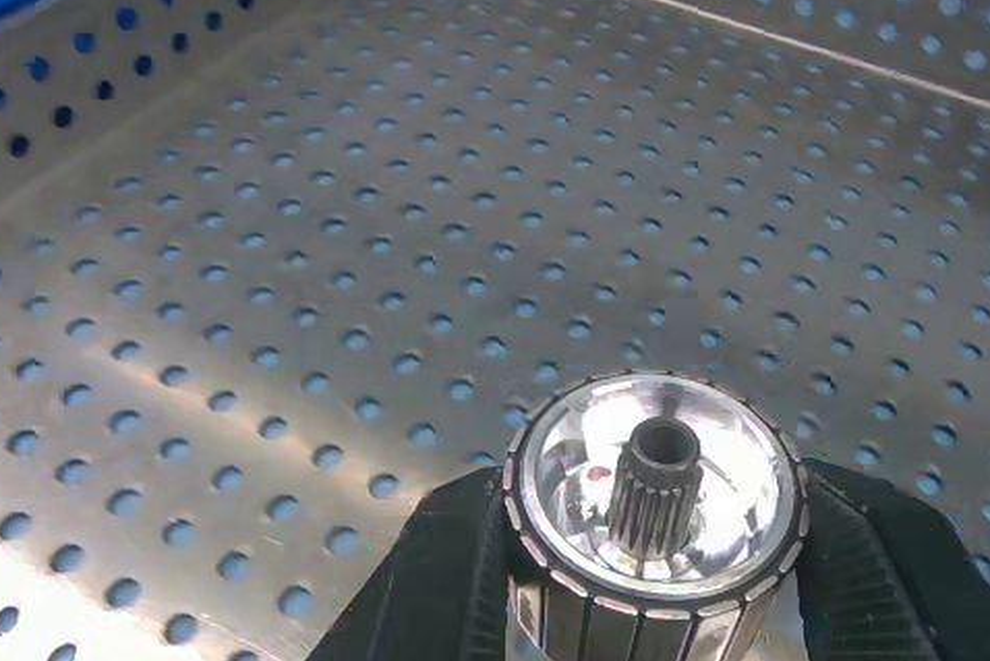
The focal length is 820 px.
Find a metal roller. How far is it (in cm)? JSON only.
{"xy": [651, 525], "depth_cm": 8.9}
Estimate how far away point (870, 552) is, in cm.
7.6
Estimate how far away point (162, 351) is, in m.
0.212
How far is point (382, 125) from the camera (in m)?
0.275
